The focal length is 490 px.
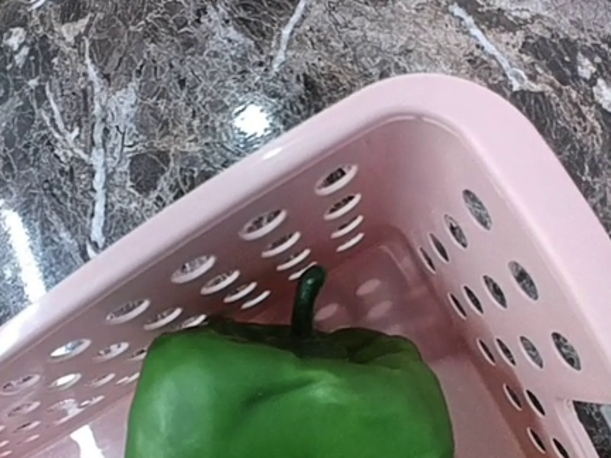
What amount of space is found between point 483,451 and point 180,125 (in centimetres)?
15.0

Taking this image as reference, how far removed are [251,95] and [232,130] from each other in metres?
0.01

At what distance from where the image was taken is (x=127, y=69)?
17.8cm

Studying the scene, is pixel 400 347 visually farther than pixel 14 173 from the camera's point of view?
No

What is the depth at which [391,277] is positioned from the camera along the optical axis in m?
0.15

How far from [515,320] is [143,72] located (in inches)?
6.20

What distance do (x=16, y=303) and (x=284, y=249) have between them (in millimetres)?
126

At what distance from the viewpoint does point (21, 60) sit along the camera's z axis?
0.616ft

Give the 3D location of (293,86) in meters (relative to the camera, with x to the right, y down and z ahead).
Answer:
(-0.004, -0.050, 0.167)

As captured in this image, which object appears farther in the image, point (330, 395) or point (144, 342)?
point (144, 342)

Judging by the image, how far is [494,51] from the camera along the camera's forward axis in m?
0.16

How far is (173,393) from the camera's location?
0.245 ft

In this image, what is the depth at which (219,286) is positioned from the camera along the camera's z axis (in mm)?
99

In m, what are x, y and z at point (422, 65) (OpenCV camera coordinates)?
(0.042, -0.059, 0.164)

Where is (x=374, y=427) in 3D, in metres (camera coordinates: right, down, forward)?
(0.012, 0.033, 0.076)

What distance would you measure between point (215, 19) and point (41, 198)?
98mm

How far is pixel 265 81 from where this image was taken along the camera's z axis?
16.9 centimetres

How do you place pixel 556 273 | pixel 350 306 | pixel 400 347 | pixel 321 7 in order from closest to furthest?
pixel 556 273, pixel 400 347, pixel 350 306, pixel 321 7

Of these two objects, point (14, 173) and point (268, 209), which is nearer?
point (268, 209)

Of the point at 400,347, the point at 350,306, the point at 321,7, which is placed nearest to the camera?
the point at 400,347

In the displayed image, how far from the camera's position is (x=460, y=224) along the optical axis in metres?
0.09

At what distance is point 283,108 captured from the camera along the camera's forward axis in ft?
0.54
